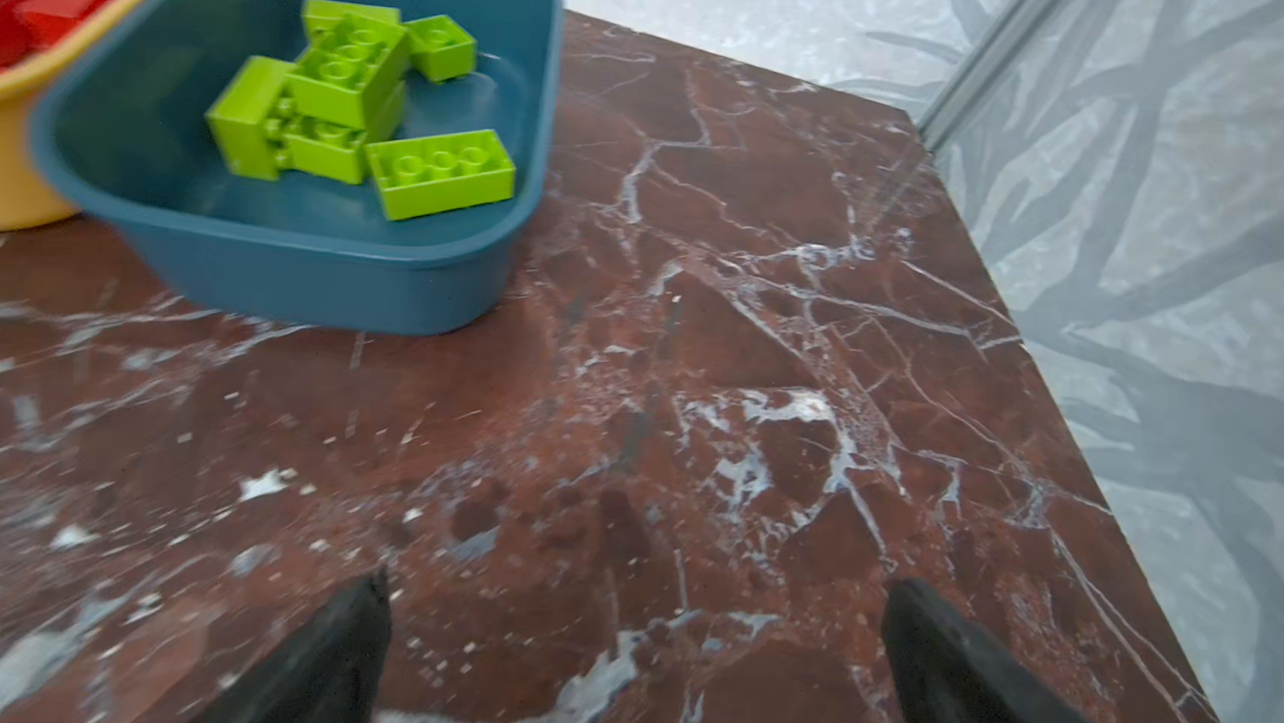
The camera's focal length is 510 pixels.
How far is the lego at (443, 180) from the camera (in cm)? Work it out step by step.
Physical span ≈ 3.9 cm
Opposite edges: (436, 136), (449, 209)
Span in pixels = √((449 - 436)² + (209 - 136)²) = 74 px
Distance = focal length · physical span / span in pixels = 510 · 3.9 / 74 = 26.9 cm
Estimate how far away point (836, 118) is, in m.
0.448
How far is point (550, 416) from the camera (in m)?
0.222
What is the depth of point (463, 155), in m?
0.266
